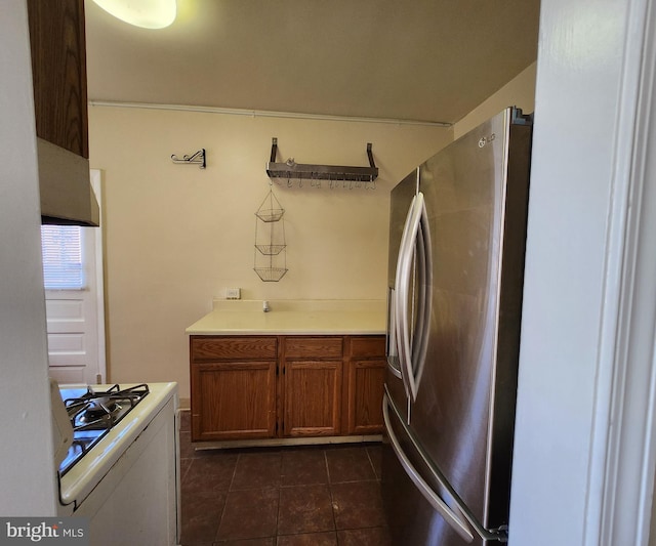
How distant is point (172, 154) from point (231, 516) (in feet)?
8.48

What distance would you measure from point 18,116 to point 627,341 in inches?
34.9

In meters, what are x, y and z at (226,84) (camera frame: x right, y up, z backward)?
(-0.75, 1.38, -2.04)

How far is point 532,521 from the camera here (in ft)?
1.85

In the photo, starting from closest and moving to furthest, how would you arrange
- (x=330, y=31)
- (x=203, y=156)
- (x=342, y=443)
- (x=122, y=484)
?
(x=122, y=484)
(x=330, y=31)
(x=342, y=443)
(x=203, y=156)

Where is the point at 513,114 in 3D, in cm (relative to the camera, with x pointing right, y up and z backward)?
(41, 36, -63)

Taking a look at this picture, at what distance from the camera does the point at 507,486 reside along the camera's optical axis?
27.9 inches

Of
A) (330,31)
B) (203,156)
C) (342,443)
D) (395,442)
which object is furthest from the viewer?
(203,156)

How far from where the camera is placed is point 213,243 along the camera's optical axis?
8.04ft

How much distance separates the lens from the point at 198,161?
2391 mm

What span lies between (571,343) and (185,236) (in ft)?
8.51

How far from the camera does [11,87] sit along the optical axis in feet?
1.17

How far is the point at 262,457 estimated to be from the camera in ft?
6.19

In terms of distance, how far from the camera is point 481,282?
71 cm

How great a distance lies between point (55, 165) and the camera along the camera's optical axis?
0.45m

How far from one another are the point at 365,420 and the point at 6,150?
6.87ft

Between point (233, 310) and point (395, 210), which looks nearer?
point (395, 210)

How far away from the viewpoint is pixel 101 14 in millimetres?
1448

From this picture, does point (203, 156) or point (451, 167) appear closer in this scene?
point (451, 167)

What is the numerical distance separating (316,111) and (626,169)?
2426 millimetres

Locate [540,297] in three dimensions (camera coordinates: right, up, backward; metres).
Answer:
(0.42, -0.05, -0.56)

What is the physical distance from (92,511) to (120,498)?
15cm

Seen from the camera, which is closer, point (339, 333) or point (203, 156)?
point (339, 333)
